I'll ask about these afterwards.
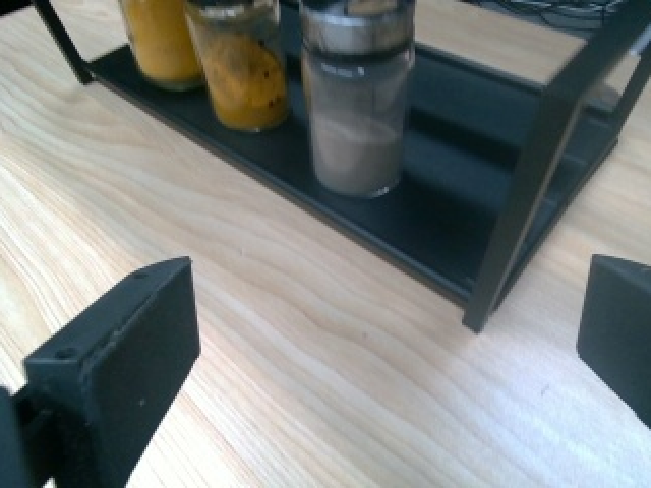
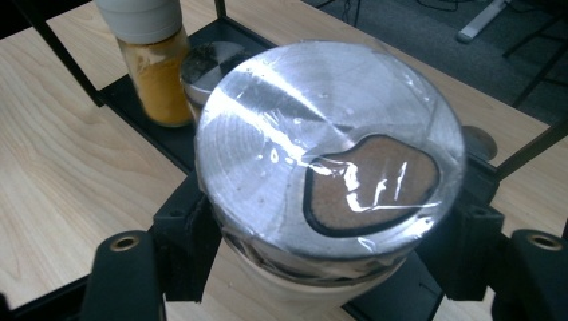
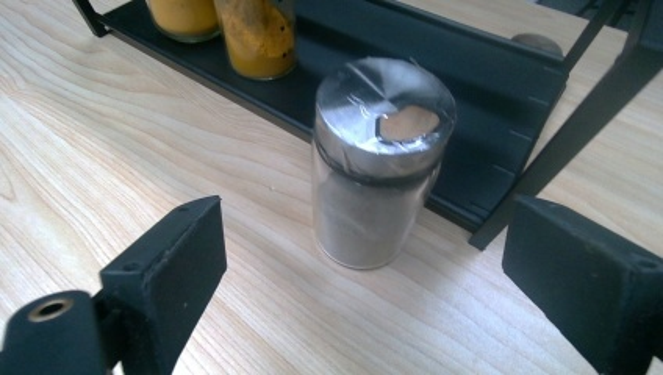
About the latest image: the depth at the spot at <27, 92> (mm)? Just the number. 289
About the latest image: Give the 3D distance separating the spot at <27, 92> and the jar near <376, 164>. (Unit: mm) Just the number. 330
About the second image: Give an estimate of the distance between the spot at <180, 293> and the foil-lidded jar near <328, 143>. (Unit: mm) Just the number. 54
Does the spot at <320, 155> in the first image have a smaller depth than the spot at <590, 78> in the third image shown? yes
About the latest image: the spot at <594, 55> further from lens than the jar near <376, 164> yes
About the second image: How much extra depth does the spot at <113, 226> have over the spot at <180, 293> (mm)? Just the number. 190
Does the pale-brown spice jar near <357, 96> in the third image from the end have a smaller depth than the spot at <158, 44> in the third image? yes
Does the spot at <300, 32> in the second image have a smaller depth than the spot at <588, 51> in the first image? no
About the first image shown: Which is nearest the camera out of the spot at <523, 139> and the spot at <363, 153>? spot at <363, 153>
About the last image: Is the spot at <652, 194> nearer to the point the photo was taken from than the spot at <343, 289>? no
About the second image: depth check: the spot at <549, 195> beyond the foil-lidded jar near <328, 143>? yes
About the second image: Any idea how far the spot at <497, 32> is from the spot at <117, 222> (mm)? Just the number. 1991
